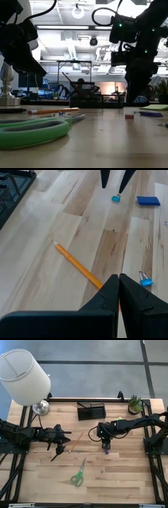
Are my fingertips within 20 centimetres of the orange pencil at (77, 265)? Yep
